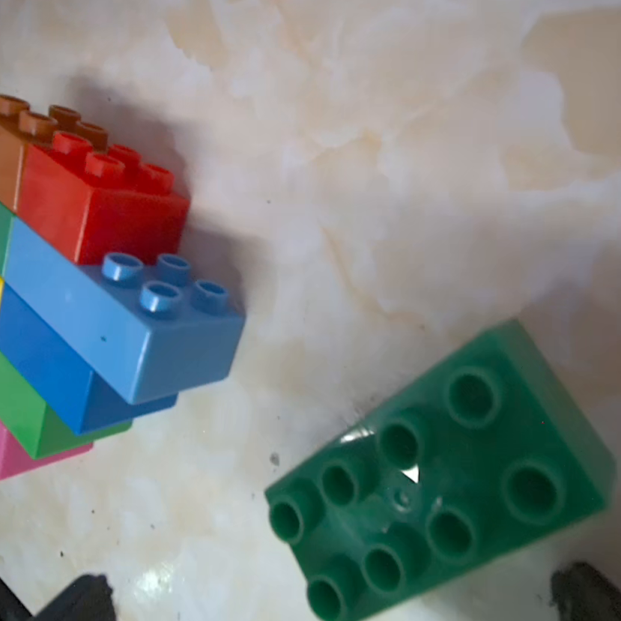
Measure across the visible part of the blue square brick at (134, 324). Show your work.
True size ≈ 6.1 cm
Edges: (23, 299), (235, 348)
Apparent size = √((235 - 23)² + (348 - 299)²) = 218 px
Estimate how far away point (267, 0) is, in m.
0.134
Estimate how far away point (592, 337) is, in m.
0.095
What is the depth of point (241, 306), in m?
0.142
